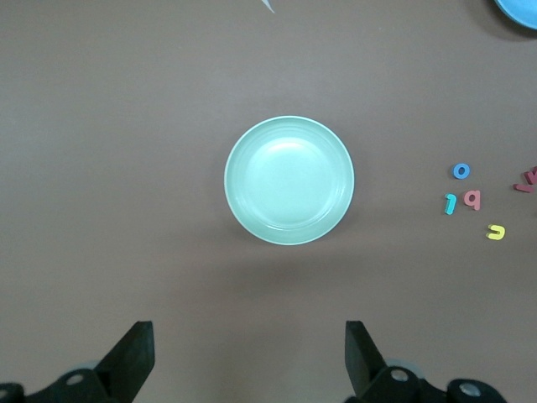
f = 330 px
Query: How should I move — left/right, up/down — so the gripper aims at the green plate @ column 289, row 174?
Result: 3.9 centimetres to the right, then 8.0 centimetres up
Query: Where along the depth axis is the green plate, counting from the camera?
Result: 51.2 centimetres
